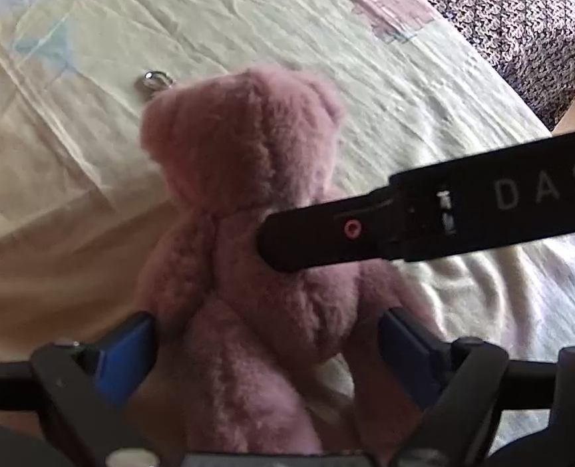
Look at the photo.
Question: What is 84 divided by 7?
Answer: 84 divided by 7 is 12.

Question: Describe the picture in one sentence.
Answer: A pinkish plush bear lies on a pale, wrinkled cloth, with black gripper parts with blue pads at the bottom and a black bar reaching in from the right.

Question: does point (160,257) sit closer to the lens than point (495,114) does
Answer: yes

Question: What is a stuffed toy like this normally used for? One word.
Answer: Playing

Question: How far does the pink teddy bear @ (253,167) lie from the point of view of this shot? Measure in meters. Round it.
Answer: 0.15

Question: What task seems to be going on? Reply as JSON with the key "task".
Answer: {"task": "picking up a plush bear with a gripper"}

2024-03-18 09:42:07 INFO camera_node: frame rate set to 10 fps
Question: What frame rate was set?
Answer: The frame rate was set to 10 fps.

